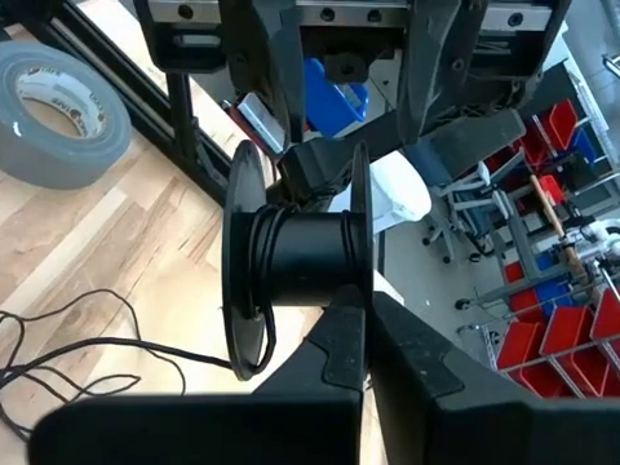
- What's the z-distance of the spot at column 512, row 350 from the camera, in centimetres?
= 294.7
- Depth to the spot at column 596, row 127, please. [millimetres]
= 4137
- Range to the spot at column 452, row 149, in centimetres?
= 291.7
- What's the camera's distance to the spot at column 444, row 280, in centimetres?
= 354.9
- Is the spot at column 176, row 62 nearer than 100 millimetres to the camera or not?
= no
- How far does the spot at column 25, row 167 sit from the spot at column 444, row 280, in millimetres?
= 3504
